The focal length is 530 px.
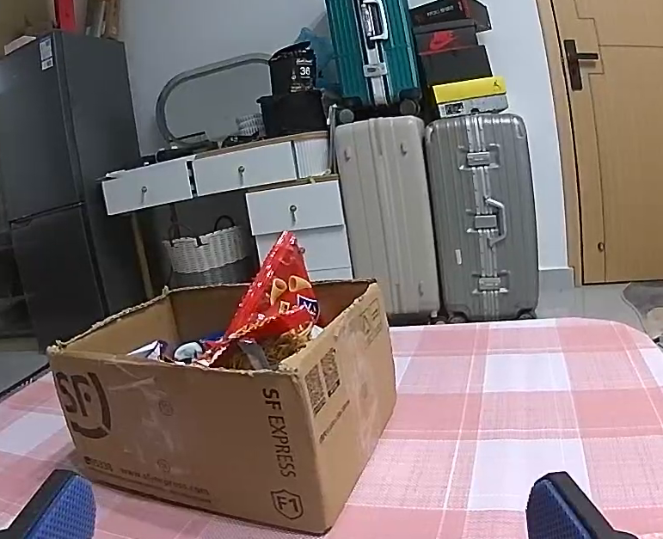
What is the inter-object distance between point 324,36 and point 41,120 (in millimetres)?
1546

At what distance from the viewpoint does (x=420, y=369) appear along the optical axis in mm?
536

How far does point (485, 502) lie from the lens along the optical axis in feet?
1.011

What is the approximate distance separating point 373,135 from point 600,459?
6.942 feet

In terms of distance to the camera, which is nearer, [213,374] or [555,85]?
[213,374]

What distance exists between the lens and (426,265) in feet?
7.702

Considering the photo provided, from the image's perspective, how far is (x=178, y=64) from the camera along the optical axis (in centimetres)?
277.6

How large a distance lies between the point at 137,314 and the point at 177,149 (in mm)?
2403

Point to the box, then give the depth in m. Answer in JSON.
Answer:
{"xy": [227, 416], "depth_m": 0.300}

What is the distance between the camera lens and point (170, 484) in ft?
1.113

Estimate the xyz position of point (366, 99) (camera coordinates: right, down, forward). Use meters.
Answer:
(0.166, -0.792, 2.365)

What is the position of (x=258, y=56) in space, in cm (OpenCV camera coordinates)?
(-36.9, -112.4, 259.6)

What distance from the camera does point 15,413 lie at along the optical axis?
21.64 inches

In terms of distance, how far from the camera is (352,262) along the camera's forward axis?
2.432 m

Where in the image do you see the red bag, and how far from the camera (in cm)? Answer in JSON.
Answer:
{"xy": [283, 287], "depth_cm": 39.8}

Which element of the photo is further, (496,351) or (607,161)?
(607,161)

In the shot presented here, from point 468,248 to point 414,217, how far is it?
0.890 ft

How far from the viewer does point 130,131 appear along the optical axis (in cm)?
285.9
